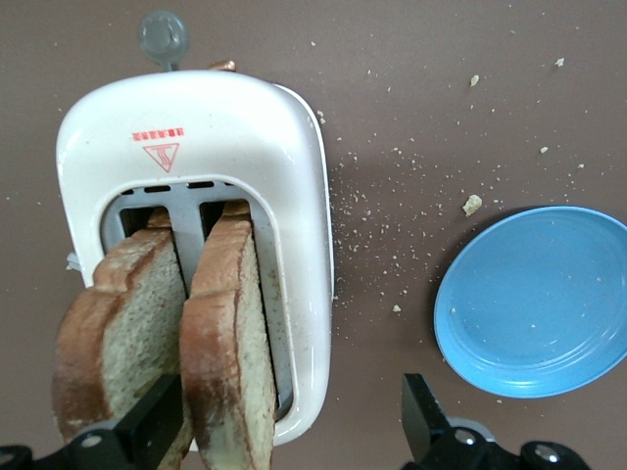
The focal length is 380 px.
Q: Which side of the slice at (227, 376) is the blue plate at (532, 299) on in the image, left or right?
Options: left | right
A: right
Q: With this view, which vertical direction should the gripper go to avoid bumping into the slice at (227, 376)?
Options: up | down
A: down
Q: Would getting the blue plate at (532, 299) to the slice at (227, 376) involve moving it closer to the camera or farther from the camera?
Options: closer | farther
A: closer
